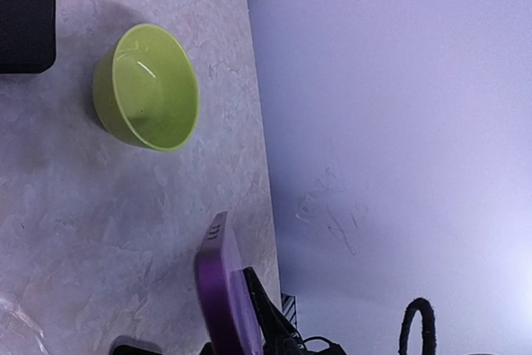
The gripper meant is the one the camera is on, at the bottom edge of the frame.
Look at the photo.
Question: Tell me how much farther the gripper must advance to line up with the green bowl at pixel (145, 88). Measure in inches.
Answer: 9.4 in in the pointing direction.

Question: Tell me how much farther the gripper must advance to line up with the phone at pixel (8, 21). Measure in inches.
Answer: 5.0 in in the pointing direction.

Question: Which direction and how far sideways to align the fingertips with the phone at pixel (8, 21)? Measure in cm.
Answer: Estimate: 16.2 cm to the left.

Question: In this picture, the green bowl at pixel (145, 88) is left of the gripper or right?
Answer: Left!

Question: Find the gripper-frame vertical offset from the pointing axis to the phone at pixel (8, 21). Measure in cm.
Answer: The up/down move of the end effector in its own frame that lines it up with the phone at pixel (8, 21) is 12.7 cm up.

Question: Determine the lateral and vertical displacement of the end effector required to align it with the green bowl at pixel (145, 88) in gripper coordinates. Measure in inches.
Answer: Move 3.8 in to the left and 2.1 in up.

